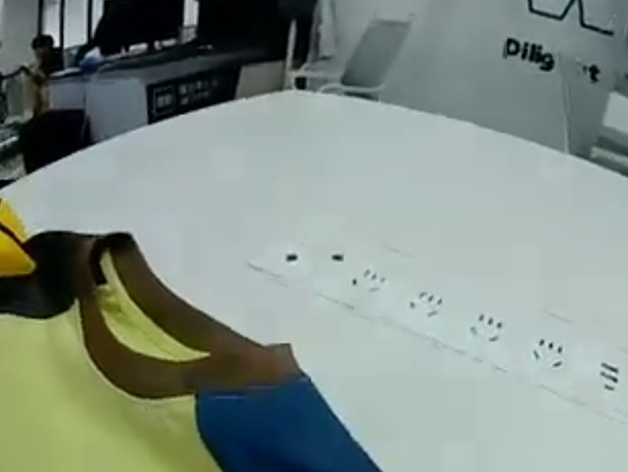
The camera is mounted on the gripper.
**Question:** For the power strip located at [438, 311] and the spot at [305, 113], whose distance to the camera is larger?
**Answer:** Probably the spot at [305, 113].

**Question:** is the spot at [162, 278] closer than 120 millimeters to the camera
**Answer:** No.

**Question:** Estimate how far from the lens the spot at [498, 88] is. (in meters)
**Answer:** The depth is 2.146 meters.

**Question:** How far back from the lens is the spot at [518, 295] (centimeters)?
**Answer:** It's roughly 27.9 centimeters from the lens.

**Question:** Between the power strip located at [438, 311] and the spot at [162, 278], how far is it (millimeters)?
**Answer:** That's roughly 190 millimeters.

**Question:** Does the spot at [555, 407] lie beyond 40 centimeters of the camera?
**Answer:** No.

